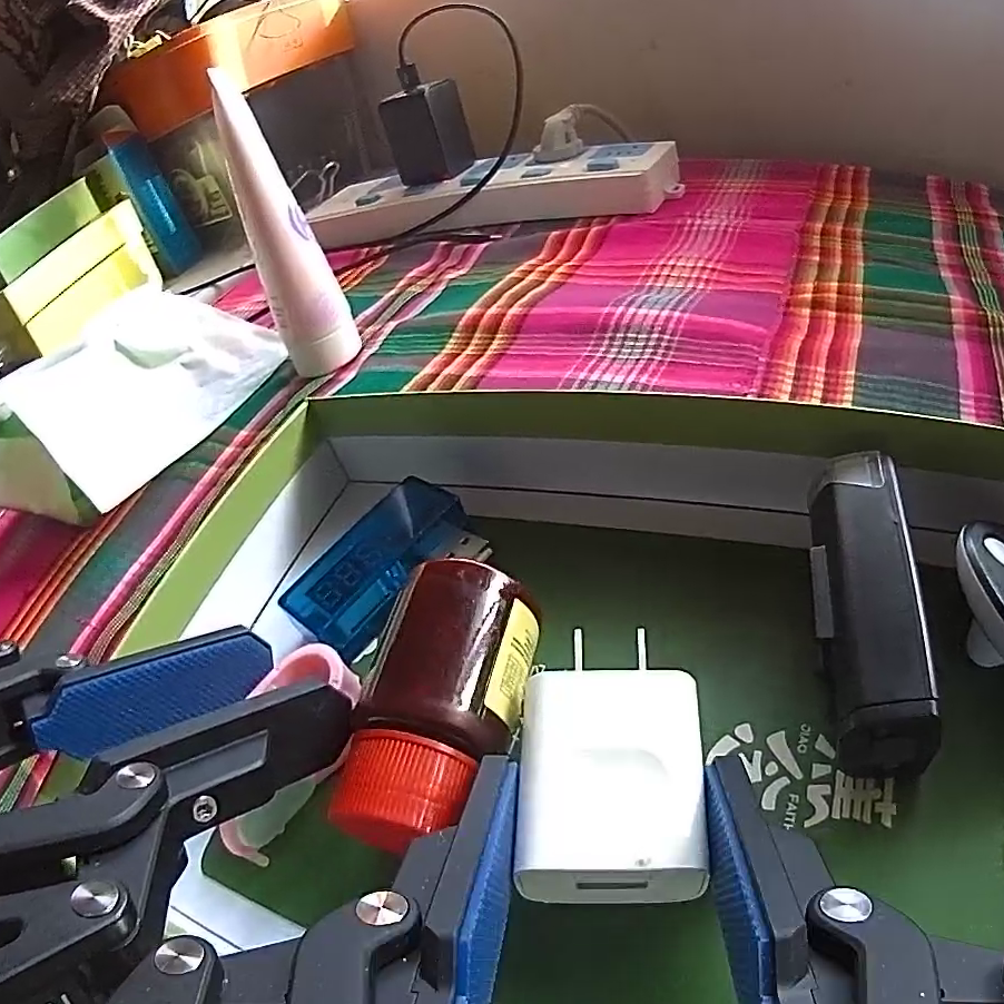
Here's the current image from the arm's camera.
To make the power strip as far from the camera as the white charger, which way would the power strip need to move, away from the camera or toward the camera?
toward the camera
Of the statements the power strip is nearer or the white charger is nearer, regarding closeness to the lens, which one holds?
the white charger is nearer
